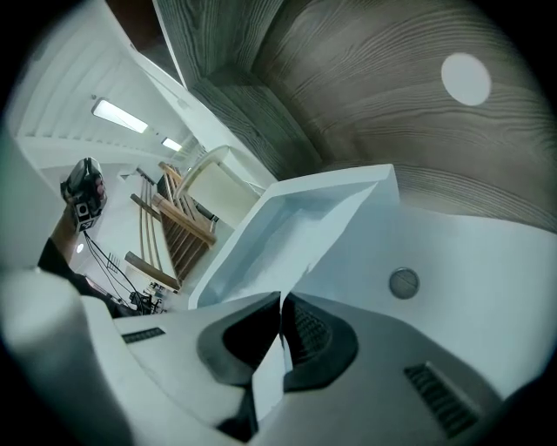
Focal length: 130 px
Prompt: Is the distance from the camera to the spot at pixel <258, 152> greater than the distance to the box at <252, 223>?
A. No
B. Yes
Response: B. Yes

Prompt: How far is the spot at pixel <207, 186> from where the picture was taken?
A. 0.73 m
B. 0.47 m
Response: A. 0.73 m

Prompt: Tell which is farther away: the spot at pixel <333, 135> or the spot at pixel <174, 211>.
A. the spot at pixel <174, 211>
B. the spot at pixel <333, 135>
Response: A. the spot at pixel <174, 211>

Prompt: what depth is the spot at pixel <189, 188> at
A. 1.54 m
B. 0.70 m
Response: B. 0.70 m

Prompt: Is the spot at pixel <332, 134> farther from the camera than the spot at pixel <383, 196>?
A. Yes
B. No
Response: A. Yes

